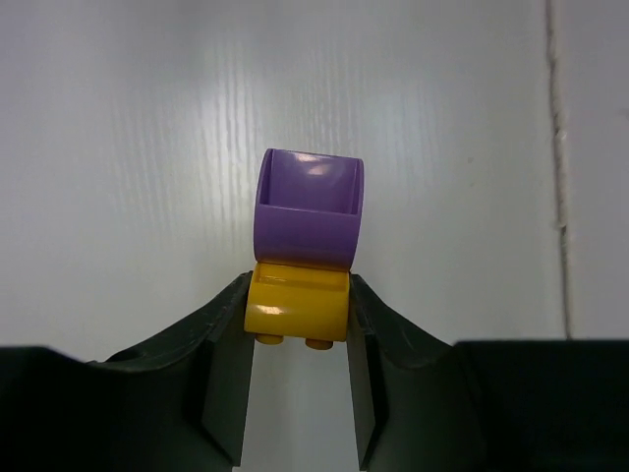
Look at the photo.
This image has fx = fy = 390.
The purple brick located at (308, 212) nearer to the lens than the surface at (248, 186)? yes
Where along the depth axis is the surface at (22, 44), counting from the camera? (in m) approximately 0.183 metres
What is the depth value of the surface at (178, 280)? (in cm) approximately 19.3 centimetres
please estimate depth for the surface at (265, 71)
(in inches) approximately 7.7 inches
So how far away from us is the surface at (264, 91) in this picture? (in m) approximately 0.196 metres
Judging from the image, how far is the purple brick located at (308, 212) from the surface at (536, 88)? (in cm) approximately 17.5 centimetres
